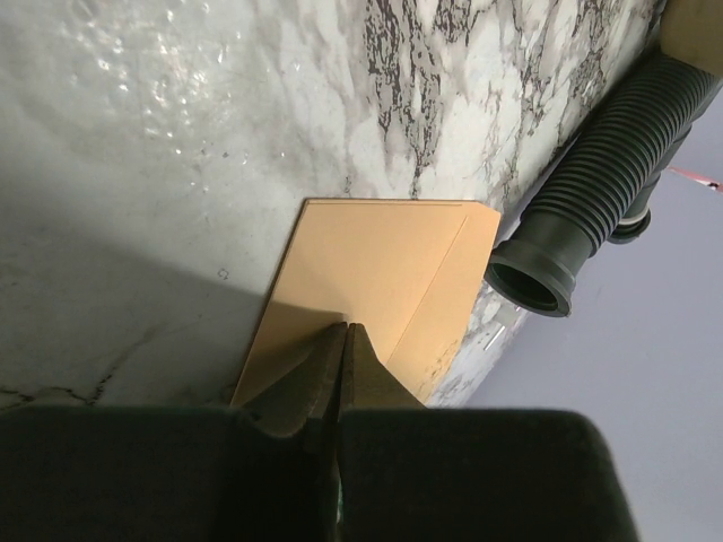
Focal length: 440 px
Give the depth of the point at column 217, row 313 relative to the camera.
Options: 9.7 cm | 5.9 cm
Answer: 9.7 cm
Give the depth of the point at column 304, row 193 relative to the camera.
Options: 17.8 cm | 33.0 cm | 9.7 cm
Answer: 9.7 cm
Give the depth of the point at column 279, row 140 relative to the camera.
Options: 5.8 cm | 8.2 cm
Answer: 8.2 cm
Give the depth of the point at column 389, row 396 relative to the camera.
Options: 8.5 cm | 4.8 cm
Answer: 8.5 cm
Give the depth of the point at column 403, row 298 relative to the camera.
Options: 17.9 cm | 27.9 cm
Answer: 17.9 cm
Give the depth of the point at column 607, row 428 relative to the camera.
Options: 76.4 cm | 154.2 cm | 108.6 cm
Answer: 76.4 cm
